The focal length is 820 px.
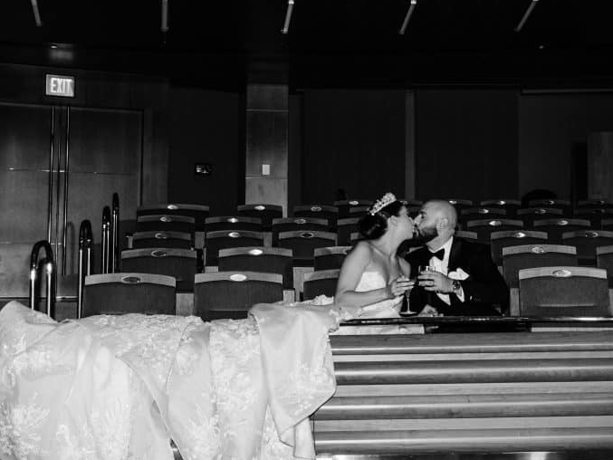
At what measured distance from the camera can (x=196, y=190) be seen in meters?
12.8

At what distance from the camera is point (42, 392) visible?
2573 mm

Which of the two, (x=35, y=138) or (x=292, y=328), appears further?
(x=35, y=138)

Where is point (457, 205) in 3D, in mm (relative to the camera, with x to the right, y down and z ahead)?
(1889, -312, 10156)

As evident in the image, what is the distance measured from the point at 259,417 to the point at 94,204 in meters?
9.65

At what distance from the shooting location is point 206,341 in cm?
271

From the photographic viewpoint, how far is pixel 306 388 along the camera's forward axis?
261 cm

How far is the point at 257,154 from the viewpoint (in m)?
12.3

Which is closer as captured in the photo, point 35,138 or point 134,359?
point 134,359

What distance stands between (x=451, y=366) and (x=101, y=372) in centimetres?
113

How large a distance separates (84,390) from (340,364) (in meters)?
0.82

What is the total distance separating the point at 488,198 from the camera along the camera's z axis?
13.5m

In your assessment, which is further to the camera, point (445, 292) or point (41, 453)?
point (445, 292)

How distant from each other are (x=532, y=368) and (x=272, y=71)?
378 inches

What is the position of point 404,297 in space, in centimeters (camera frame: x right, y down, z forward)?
(48, 33, 402)

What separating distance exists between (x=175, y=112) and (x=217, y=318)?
829 centimetres

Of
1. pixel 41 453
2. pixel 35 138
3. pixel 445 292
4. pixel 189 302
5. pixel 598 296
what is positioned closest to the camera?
pixel 41 453

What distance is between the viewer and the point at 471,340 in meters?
2.72

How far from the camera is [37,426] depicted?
254 cm

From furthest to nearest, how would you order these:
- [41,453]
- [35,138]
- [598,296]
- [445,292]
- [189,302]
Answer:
1. [35,138]
2. [189,302]
3. [598,296]
4. [445,292]
5. [41,453]

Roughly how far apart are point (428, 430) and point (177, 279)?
310 cm

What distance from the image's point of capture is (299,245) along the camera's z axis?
6826mm

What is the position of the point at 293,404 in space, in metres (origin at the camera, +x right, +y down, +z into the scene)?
(-0.04, 0.56, 2.60)
